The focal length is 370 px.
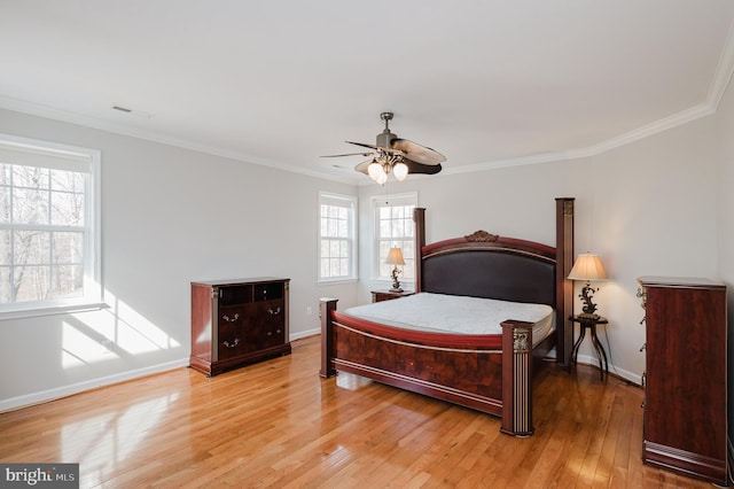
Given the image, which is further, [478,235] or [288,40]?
[478,235]

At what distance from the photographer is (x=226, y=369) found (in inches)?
161

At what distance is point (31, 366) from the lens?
322cm

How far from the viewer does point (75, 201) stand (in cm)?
356

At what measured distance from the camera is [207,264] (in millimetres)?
4465

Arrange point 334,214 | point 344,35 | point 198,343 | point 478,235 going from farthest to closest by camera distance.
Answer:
point 334,214, point 478,235, point 198,343, point 344,35

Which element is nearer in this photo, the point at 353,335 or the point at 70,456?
the point at 70,456

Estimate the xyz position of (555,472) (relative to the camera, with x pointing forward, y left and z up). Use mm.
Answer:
(2252, -1142, -1378)

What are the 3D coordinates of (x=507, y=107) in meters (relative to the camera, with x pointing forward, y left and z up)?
(3.16, -1.19, 1.16)

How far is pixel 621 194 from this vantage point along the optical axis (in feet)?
13.0

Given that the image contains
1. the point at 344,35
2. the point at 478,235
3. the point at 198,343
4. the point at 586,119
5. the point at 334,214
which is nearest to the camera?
the point at 344,35

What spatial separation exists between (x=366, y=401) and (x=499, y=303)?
2042 mm

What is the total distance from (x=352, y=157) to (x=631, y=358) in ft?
12.7

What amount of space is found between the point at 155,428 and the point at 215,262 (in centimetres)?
212

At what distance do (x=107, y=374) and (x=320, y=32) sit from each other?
3.70 metres

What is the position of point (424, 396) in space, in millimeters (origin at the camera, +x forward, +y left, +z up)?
(3391, -528, -1385)

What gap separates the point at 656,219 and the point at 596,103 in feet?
4.55

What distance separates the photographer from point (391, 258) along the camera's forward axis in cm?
558

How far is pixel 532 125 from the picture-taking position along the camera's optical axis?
3.60 metres

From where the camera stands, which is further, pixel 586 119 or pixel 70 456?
pixel 586 119

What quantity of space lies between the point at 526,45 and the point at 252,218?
3.80 meters

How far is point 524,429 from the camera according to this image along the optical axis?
2674 mm

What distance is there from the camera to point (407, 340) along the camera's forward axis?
331cm
